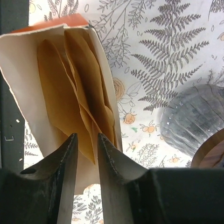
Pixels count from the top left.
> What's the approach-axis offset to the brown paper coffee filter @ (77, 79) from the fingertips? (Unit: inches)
1.7 in
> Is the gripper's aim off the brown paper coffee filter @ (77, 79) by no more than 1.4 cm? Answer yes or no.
no
